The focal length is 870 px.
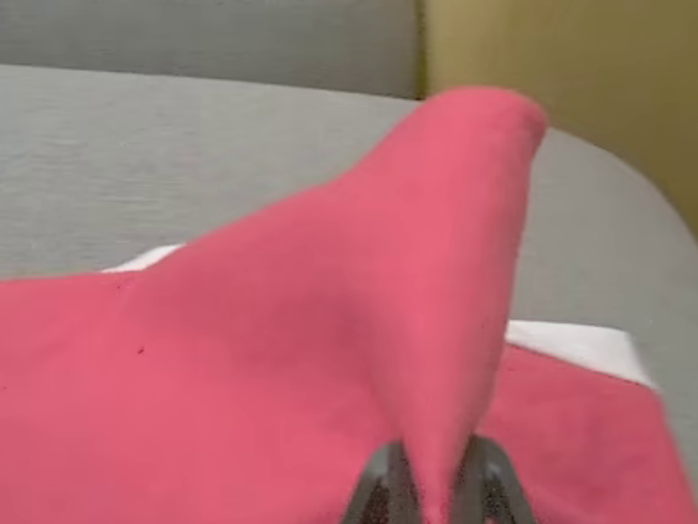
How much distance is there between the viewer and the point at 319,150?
14.39 inches

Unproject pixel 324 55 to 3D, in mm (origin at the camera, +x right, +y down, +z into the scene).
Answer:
(-13, -115, 519)

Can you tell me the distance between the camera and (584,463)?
245 mm

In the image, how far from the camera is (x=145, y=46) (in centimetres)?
49.0

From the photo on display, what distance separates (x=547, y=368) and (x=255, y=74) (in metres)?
0.295

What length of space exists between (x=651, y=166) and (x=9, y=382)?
37.9 cm

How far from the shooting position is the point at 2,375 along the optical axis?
0.751 ft

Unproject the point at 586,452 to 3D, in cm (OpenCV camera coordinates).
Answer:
(7.1, 5.6, 24.8)

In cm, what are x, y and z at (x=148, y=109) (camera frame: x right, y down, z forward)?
(-8.1, -6.1, 37.6)

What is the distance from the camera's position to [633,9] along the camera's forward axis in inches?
17.05

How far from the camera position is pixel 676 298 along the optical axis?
34.3 centimetres

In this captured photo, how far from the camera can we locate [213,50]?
19.57 inches

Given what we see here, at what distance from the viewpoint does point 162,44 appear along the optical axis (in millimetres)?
491

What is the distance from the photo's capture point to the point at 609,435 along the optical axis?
25.6 centimetres
